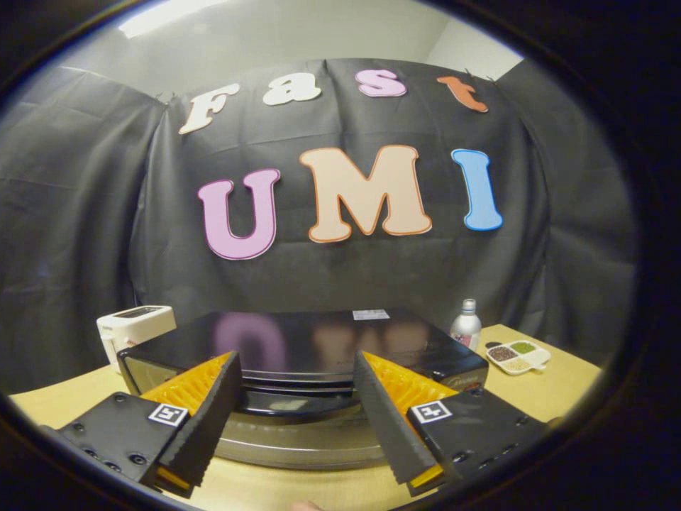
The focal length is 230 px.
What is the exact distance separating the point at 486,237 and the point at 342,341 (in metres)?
0.632

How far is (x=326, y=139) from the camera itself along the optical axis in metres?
0.624

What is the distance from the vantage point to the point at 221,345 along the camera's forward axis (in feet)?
0.645

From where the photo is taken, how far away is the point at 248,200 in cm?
64.3

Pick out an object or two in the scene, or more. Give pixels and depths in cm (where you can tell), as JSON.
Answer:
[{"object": "ceiling light", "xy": [165, 16]}, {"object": "closed toaster oven", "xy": [303, 355], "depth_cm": 18.7}, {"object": "table", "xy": [544, 390]}]

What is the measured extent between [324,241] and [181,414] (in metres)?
0.578

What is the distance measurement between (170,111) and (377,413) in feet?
4.690

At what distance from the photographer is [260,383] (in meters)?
0.138

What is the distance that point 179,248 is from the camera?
0.661 meters

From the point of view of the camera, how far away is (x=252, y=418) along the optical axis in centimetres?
10.7

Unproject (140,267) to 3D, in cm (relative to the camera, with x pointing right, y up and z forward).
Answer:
(-77.7, -4.4, 66.0)

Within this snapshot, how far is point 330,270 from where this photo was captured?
0.624 m

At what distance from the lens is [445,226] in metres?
0.616

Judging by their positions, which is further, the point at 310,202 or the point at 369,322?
the point at 310,202

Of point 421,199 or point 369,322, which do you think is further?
point 421,199

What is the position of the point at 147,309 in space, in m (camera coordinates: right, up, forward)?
(-0.547, -0.175, 0.479)

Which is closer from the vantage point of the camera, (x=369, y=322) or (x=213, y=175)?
(x=369, y=322)

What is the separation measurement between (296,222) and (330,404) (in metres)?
0.558
